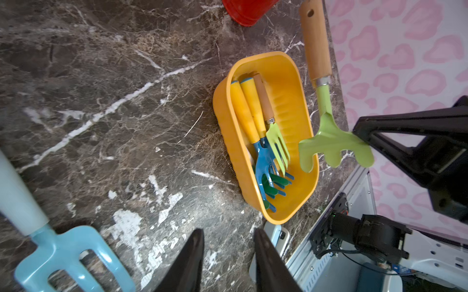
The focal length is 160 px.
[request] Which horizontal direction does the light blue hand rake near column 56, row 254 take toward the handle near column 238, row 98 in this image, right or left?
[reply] Right.
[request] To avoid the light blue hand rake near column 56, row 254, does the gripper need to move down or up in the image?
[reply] Up.
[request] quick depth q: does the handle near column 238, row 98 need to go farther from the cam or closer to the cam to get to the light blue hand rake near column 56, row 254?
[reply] Closer.
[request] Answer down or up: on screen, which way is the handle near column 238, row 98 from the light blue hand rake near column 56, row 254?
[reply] Up.
